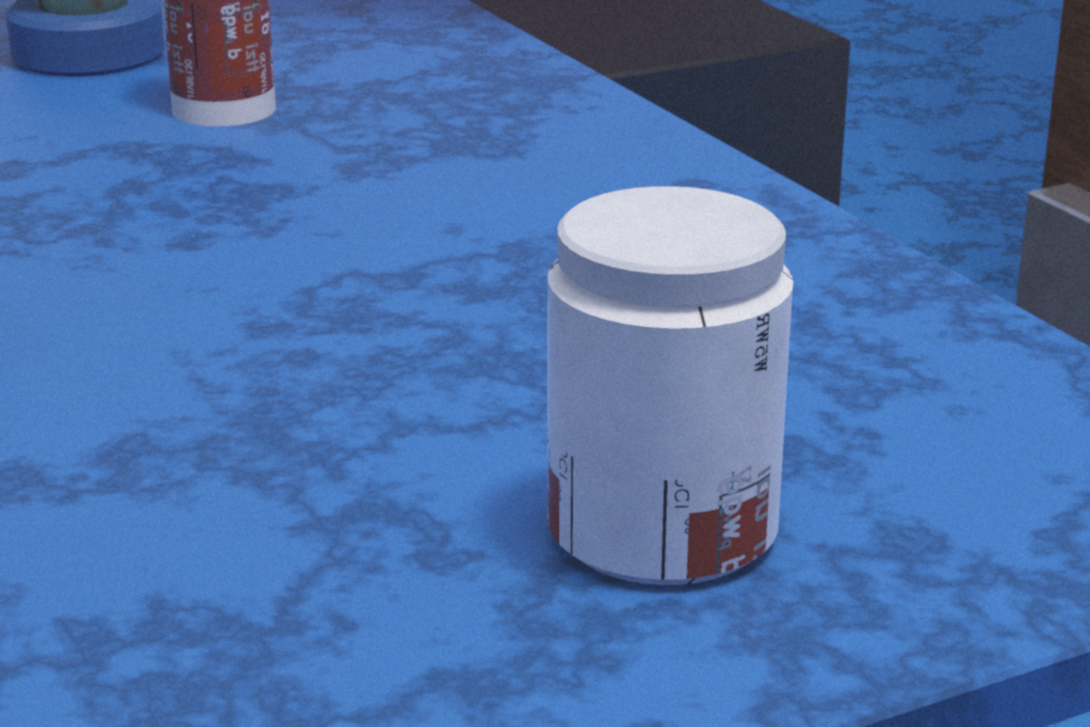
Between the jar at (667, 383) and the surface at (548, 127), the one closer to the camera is the jar at (667, 383).
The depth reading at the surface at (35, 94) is 1221mm.
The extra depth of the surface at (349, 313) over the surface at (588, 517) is 221mm.
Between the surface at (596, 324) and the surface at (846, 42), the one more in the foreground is the surface at (596, 324).
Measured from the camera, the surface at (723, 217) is 694mm away.
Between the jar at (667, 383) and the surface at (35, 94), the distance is 682mm.
